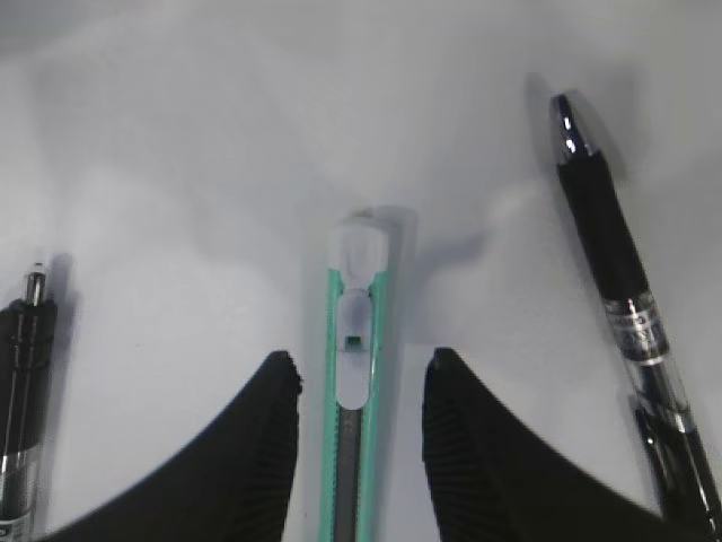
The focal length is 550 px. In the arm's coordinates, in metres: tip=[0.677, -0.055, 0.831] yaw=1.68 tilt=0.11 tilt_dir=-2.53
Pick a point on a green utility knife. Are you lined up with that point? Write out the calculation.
Green utility knife: at (359, 243)
Going straight down, the gripper lands at: (361, 310)
Error right in the image ≈ 0.000 m
Error up in the image ≈ 0.016 m
Image right, in the arm's axes = (cos(yaw), sin(yaw)) = (cos(1.68), sin(1.68)) = (-0.109, 0.994)
Image up, in the arm's axes = (-sin(yaw), cos(yaw)) = (-0.994, -0.109)
Move = error right × image right + error up × image up = 0.000 × (-0.109, 0.994) + 0.016 × (-0.994, -0.109) = (-0.016, -0.002) m
Target = tip + move = (0.677, -0.055) + (-0.016, -0.002) = (0.661, -0.057) m
Length of the move = √((-0.016)² + (-0.002)²) = 0.016 m
Lined up (within 0.02 m)? 0.016 < 0.02, so yes
